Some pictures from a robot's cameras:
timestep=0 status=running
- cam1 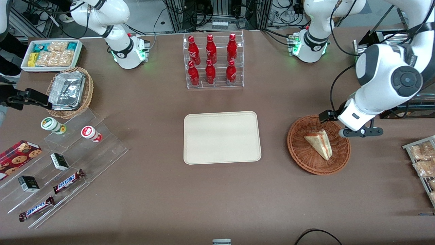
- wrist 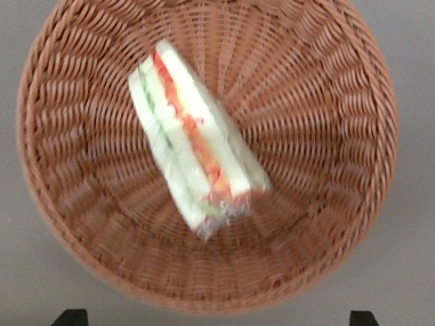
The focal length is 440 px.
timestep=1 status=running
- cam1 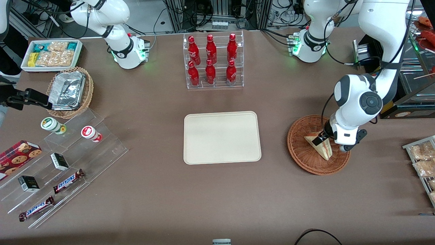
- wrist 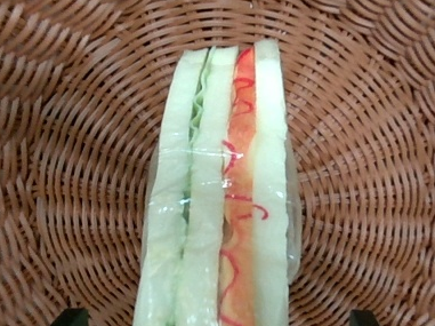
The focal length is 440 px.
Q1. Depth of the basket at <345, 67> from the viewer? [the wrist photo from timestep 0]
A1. 0.339 m

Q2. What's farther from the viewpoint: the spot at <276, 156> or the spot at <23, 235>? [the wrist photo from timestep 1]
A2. the spot at <23, 235>

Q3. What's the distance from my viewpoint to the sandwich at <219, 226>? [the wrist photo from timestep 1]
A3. 0.151 m

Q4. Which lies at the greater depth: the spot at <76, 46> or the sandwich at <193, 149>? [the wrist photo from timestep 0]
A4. the spot at <76, 46>

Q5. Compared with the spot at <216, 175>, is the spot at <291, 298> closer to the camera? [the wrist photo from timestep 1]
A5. no

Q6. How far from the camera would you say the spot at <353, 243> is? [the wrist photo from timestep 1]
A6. 0.235 m

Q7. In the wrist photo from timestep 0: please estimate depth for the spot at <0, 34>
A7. 0.391 m

